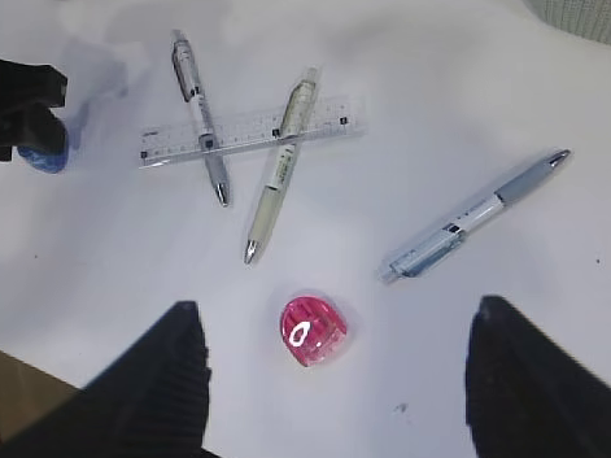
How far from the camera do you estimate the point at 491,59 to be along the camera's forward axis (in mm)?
436

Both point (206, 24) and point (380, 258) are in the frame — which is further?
point (206, 24)

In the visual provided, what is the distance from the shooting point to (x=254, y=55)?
1.580ft

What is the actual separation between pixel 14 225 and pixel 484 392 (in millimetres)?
467

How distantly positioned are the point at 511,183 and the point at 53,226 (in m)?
0.335

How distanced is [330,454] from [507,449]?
331 mm

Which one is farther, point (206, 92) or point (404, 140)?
point (206, 92)

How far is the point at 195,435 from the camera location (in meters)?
0.113

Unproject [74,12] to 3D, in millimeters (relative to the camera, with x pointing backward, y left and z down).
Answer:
(-530, 191, -180)

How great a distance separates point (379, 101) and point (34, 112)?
230 millimetres

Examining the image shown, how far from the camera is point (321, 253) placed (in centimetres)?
43.8

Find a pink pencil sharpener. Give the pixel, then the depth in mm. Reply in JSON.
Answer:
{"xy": [311, 330], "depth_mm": 411}

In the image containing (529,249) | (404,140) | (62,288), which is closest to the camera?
(529,249)

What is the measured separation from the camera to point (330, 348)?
41.4cm

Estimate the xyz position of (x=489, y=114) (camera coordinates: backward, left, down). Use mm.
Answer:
(-428, -127, -78)

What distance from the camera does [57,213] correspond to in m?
0.494

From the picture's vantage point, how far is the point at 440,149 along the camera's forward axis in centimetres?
43.2

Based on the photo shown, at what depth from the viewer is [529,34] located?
1.418ft
